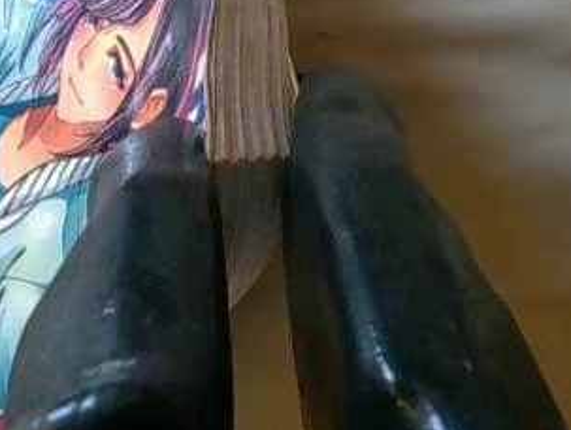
- From this vantage point, how far off is pixel column 81, row 249, in centimeters?
- Around 6.9 centimetres
- From this vantage point, how far off is pixel column 74, row 270, in centimeters?
- Around 6.7 centimetres
- From this vantage point, how far off is pixel column 61, row 95, in centimeters?
- Around 14.4 centimetres
- From this vantage point, how far off is pixel column 340, row 278, in centimeters?
- Around 6.5 centimetres
- From this vantage point, how far off is pixel column 136, row 2, in centimeters?
- Around 13.8 centimetres
- From this vantage point, how far off is pixel column 17, row 225, in centimeters?
- Around 14.2 centimetres
- Let me know the depth of pixel column 558, row 33. Measure in centimeters.
- Around 13.1 centimetres
- Please compute the straight-line distance between pixel column 61, row 95 and pixel column 74, row 270. Measure in centimeters.
- Around 8.6 centimetres
